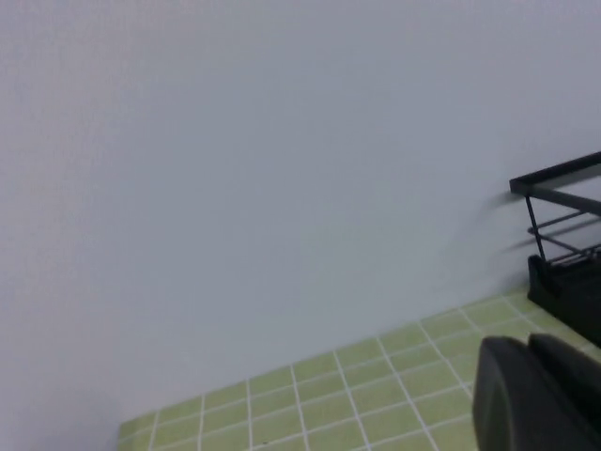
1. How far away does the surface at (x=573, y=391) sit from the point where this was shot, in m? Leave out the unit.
0.090
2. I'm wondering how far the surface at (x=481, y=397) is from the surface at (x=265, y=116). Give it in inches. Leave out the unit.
17.7
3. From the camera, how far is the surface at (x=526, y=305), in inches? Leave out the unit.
24.0
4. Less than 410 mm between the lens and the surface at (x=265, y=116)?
no
